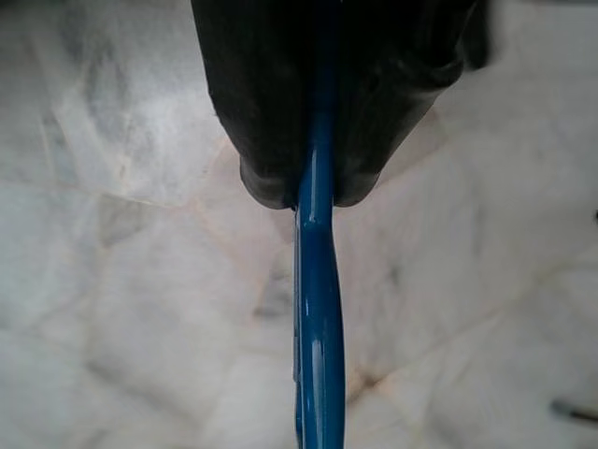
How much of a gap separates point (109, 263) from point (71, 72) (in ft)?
1.107

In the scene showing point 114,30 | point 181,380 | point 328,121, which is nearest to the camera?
point 328,121

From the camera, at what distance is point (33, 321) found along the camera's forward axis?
2.527 feet

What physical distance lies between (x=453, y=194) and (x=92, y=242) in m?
0.668

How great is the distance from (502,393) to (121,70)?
96.6 centimetres

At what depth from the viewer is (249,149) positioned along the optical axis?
7.4 cm

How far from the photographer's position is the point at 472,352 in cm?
75.8

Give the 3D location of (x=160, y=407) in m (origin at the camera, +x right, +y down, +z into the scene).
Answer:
(-0.291, 0.371, 0.780)

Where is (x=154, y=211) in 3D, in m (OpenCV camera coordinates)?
(-0.259, -0.034, 0.670)

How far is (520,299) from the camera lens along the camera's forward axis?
76.9 cm

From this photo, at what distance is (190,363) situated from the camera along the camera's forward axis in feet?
2.426

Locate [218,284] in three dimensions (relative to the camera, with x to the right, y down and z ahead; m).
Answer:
(-0.148, 0.099, 0.685)

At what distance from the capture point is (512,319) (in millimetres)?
771

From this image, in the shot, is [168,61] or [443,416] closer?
[168,61]

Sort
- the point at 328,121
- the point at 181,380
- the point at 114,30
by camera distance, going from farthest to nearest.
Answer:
the point at 181,380
the point at 114,30
the point at 328,121

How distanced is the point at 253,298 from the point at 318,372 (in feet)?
2.075

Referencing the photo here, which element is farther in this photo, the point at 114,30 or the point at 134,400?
the point at 134,400

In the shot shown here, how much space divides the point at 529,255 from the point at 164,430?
0.845 metres

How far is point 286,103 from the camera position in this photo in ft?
0.206

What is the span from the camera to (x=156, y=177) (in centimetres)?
65.9

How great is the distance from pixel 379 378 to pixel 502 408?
0.970 ft

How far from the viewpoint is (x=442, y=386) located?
754 millimetres
